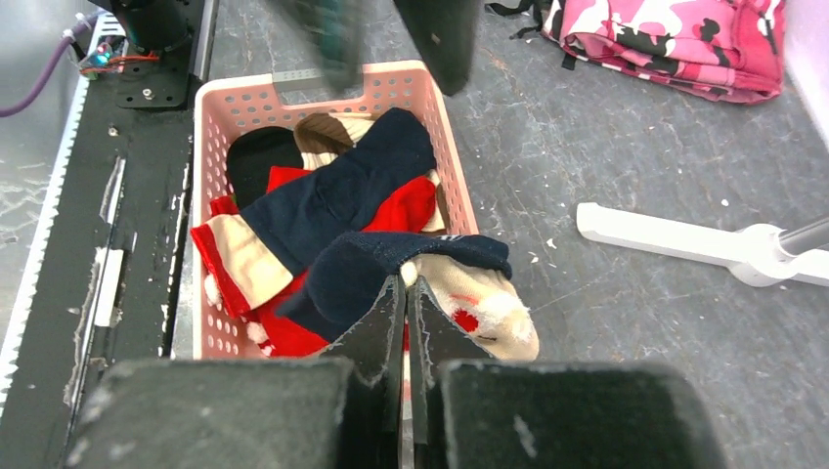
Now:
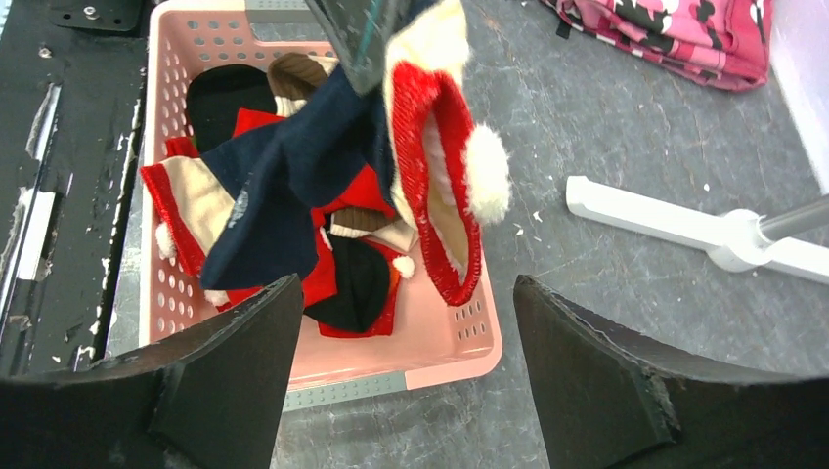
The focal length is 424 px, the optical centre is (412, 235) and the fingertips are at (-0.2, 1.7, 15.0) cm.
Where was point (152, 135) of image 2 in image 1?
[199, 198]
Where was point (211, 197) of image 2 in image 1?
[249, 248]
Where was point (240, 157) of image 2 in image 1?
[273, 210]
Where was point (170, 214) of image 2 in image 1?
[216, 266]
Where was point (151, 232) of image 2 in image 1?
[200, 282]
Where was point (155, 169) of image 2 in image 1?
[202, 229]
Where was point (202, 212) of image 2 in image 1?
[243, 262]
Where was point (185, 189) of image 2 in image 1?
[227, 243]
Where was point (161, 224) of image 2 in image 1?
[209, 275]
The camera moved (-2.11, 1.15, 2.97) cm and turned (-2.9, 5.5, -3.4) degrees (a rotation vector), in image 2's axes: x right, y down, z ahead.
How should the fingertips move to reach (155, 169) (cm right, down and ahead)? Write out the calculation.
In image 1: (202, 229)
Lens distortion: small
With the camera's turn undone = (202, 229) rotated by (2.9, -5.5, 3.4) degrees = (149, 192)
Shift in y = 192 - 169 = 23 px
Pixels from centre = 192 - 235 = -43 px
Depth = (focal length × move down - pixels from centre × move ahead) / shift = (424 × 1.15 - (-43) × 2.97) / 23 = (487.6 - (-127.71)) / 23 = 615.31 / 23 = 26.8 cm
Right of the camera ≈ -16.4 cm
Down from the camera ≈ -4.2 cm
From the fingertips = (right, down, depth) - fingertips = (-16.4, -4.2, 26.8) - (-0.2, 1.7, 15.0) = (-16.2, -5.9, 11.8) cm
If I closed now, would that point be between the fingertips? no
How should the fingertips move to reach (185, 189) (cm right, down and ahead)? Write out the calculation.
In image 1: (227, 243)
Lens distortion: small
With the camera's turn undone = (227, 243) rotated by (2.9, -5.5, 3.4) degrees = (177, 209)
Shift in y = 209 - 189 = 20 px
Pixels from centre = 209 - 235 = -26 px
Depth = (focal length × move down - pixels from centre × move ahead) / shift = (424 × 1.15 - (-26) × 2.97) / 20 = (487.6 - (-77.22)) / 20 = 564.82 / 20 = 28.2 cm
Right of the camera = (x - centre x) × depth / focal length = (185 - 412) × 28.2 / 424 = -15.1 cm
Down from the camera = (y - centre y) × depth / focal length = (189 - 235) × 28.2 / 424 = -3.1 cm
From the fingertips = (right, down, depth) - fingertips = (-15.1, -3.1, 28.2) - (-0.2, 1.7, 15.0) = (-14.9, -4.8, 13.2) cm
If I closed now, would that point be between the fingertips? no
